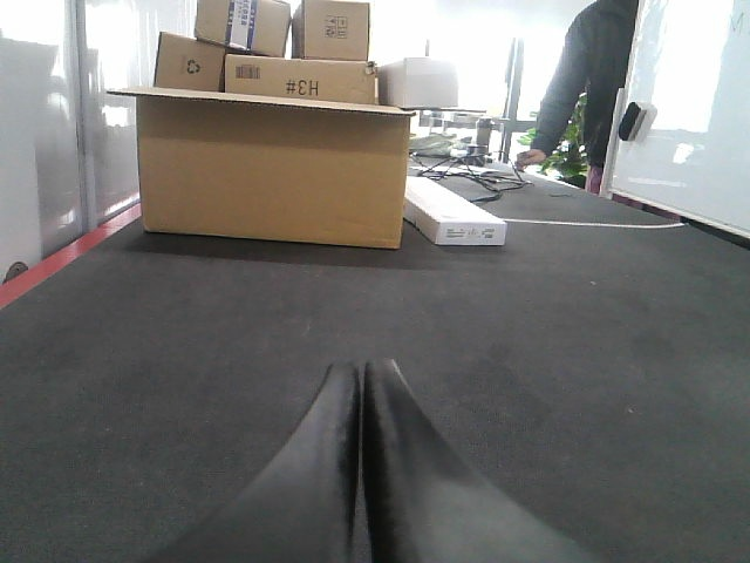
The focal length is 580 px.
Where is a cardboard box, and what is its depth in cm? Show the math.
Location: (236, 164)
Endpoints: (138, 158), (405, 178)
Apparent span = sqrt((405 - 138)**2 + (178 - 158)**2) = 268 px
True span ~ 43.7 cm
Depth = focal length * true span / apparent span = 580 * 43.7 / 268 = 94.6 cm
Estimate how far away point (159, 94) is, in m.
0.855
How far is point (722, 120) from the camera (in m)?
1.355
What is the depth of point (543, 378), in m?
0.573
